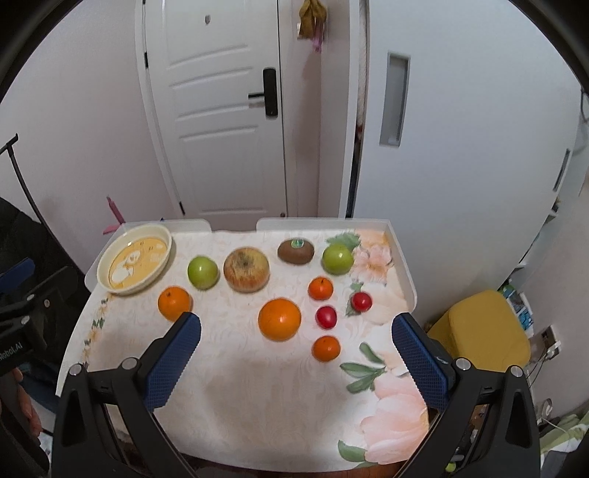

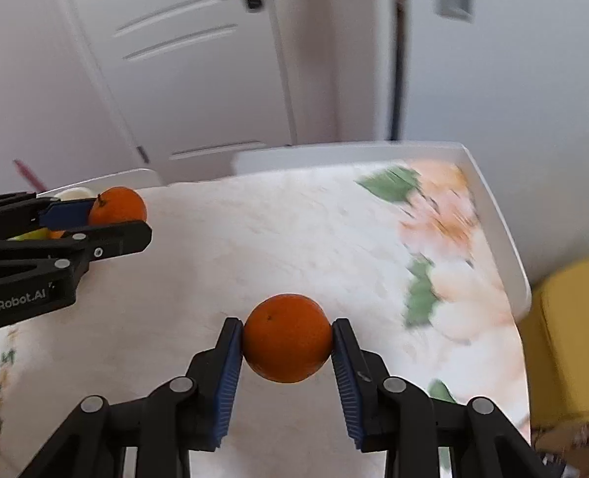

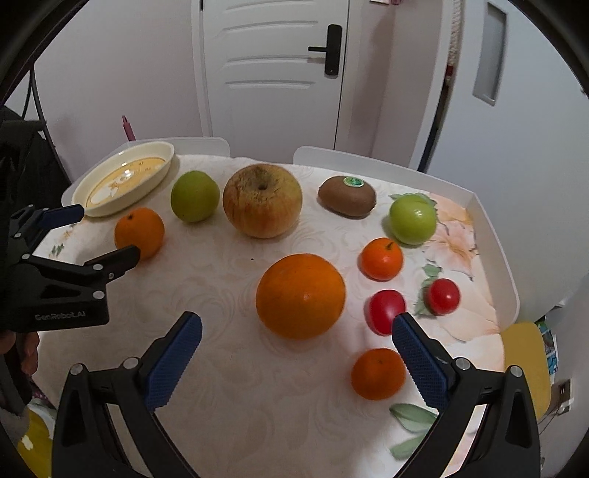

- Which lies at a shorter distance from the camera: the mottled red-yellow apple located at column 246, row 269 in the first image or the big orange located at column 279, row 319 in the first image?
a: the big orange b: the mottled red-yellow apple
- a
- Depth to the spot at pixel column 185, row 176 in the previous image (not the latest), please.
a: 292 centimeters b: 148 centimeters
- b
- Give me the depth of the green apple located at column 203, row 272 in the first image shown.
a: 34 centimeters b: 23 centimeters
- a
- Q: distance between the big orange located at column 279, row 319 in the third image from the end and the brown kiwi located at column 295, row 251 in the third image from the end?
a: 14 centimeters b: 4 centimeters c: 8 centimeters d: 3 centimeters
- a
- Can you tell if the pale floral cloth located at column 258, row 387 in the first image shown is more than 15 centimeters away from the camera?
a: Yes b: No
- a
